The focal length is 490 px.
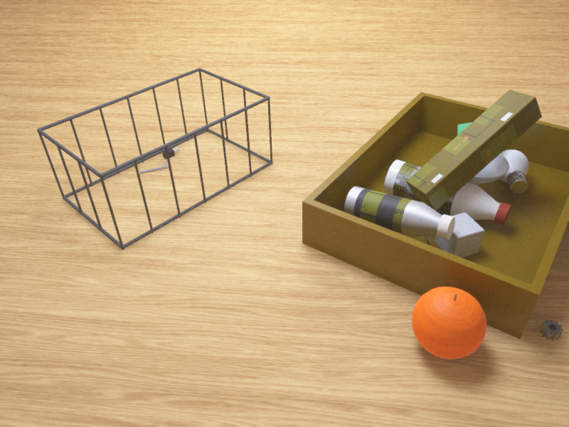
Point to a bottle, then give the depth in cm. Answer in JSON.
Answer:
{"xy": [398, 213], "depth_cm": 64.8}

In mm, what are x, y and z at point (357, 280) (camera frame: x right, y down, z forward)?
(96, 87, 649)

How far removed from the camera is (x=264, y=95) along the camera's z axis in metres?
0.795

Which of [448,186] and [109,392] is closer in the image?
[109,392]

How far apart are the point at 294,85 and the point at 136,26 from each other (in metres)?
0.645

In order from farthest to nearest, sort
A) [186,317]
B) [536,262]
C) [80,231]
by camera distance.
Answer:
[80,231]
[536,262]
[186,317]

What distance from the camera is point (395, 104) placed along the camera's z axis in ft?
3.422

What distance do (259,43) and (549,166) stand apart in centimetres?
82.1

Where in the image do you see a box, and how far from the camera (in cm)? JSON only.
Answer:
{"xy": [474, 148], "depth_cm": 66.4}

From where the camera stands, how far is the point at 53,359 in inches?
22.19

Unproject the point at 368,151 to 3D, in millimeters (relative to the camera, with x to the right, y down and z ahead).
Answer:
(131, -96, 771)

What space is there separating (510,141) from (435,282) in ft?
0.774

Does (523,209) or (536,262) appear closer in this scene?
(536,262)

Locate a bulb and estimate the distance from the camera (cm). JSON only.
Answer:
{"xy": [516, 171], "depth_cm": 76.4}

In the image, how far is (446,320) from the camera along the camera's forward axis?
512mm

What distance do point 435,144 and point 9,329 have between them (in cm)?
73.4

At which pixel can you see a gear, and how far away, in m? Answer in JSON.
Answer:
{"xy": [550, 330], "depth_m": 0.565}

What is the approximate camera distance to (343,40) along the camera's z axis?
1351 millimetres

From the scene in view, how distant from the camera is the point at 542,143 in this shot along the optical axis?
32.51 inches

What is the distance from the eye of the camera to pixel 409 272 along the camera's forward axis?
616mm

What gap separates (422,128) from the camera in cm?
94.0
